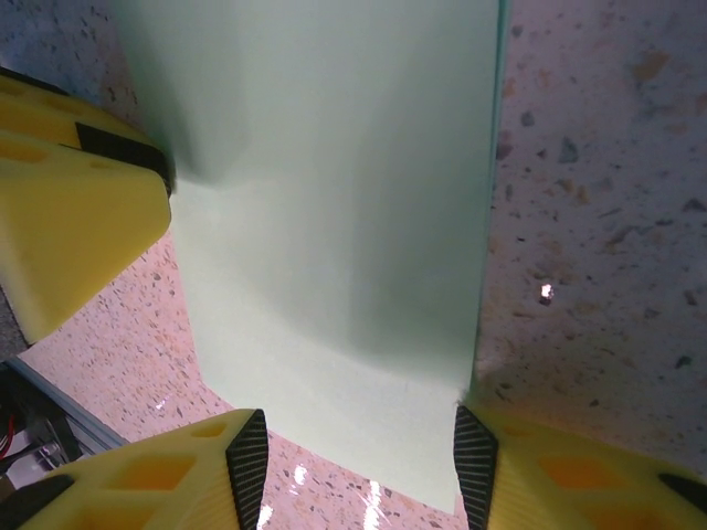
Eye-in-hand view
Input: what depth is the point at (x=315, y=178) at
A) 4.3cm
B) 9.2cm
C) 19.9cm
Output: B
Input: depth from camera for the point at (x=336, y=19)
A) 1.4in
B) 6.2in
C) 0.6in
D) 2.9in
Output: D
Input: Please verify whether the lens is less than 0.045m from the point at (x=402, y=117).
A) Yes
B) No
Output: B
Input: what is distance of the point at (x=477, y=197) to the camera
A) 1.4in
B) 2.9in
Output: B
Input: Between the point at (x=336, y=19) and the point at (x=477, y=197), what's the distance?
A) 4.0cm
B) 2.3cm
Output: A
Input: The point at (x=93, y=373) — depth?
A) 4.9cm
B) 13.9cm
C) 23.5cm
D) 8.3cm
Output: C
